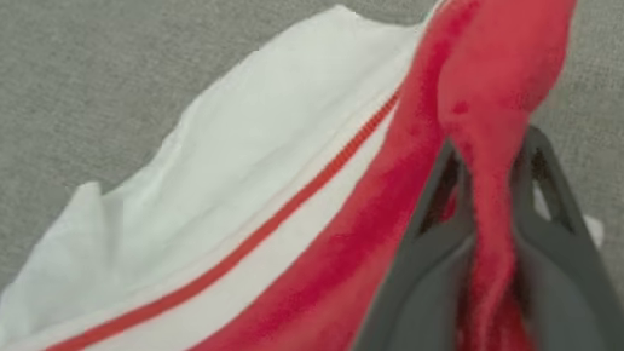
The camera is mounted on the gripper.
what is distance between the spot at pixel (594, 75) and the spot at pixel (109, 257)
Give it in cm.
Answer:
15.4
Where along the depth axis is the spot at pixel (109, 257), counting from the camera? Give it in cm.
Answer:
19.7
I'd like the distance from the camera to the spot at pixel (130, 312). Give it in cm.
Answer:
17.1
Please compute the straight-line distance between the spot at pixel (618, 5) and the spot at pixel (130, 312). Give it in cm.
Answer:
16.8
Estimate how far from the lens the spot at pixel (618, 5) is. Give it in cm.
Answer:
17.5
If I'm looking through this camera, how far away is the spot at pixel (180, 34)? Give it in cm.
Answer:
23.3
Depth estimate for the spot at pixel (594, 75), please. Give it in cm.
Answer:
16.8
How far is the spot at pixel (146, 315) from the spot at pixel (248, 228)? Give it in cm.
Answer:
3.1
